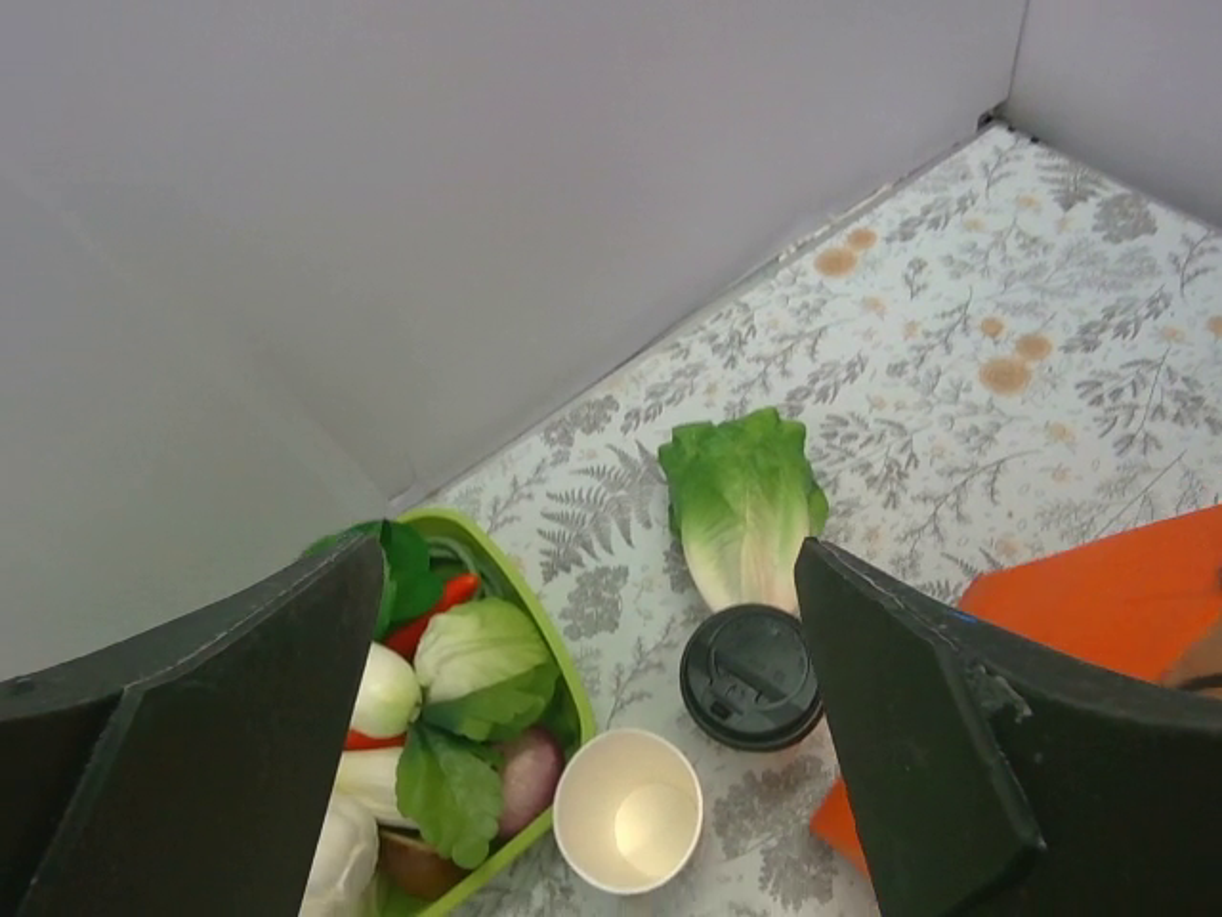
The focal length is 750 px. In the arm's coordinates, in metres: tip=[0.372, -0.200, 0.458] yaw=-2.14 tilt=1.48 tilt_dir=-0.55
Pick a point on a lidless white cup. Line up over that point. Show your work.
Lidless white cup: pixel (631, 801)
Where the gripper would land: (734, 852)
Offset right in the image ~ -0.067 m
Offset up in the image ~ 0.032 m
Image right, in the arm's axes = (cos(yaw), sin(yaw)) = (cos(-2.14), sin(-2.14)) = (-0.539, -0.842)
Image up, in the arm's axes = (-sin(yaw), cos(yaw)) = (0.842, -0.539)
Move = offset right * image right + offset up * image up = -0.067 * (-0.539, -0.842) + 0.032 * (0.842, -0.539) = (0.063, 0.039) m
Goal = tip + move = (0.372, -0.200) + (0.063, 0.039) = (0.435, -0.161) m
Distance to move = sqrt(0.063**2 + 0.039**2) = 0.074 m
Lined up to begin with (within 0.02 m)? 0.074 >= 0.02, so no
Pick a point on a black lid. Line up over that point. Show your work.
Black lid: pixel (749, 682)
Where the gripper would land: (734, 852)
Offset right in the image ~ 0.024 m
Offset up in the image ~ 0.076 m
Image right, in the arm's axes = (cos(yaw), sin(yaw)) = (cos(-2.14), sin(-2.14)) = (-0.539, -0.842)
Image up, in the arm's axes = (-sin(yaw), cos(yaw)) = (0.842, -0.539)
Move = offset right * image right + offset up * image up = 0.024 * (-0.539, -0.842) + 0.076 * (0.842, -0.539) = (0.051, -0.061) m
Goal = tip + move = (0.372, -0.200) + (0.051, -0.061) = (0.423, -0.261) m
Distance to move = sqrt(0.051**2 + (-0.061)**2) = 0.080 m
Lined up to begin with (within 0.02 m)? 0.080 >= 0.02, so no
